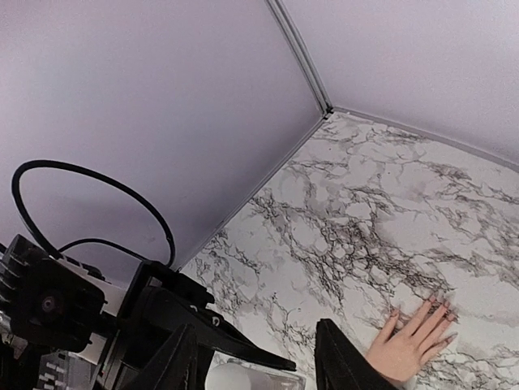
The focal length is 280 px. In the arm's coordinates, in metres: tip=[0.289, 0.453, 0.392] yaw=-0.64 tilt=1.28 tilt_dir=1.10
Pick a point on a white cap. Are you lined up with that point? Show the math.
White cap: at (239, 378)
Where the gripper would land if lowered straight down: (373, 380)
Offset right in the picture ≈ 0.000 m
Offset up in the picture ≈ -0.018 m
Picture right, in the arm's axes = (cos(yaw), sin(yaw)) = (cos(-0.64), sin(-0.64)) = (0.802, -0.597)
Picture up, in the arm's axes = (-sin(yaw), cos(yaw)) = (0.597, 0.802)
Move = offset right × picture right + offset up × picture up = 0.000 × (0.802, -0.597) + (-0.018) × (0.597, 0.802) = (-0.011, -0.014) m
Target = tip + move = (0.289, 0.453) + (-0.011, -0.014) = (0.278, 0.439) m
Length of the move = √((-0.011)² + (-0.014)²) = 0.018 m
Lined up (within 0.02 m)? 0.018 < 0.02, so yes
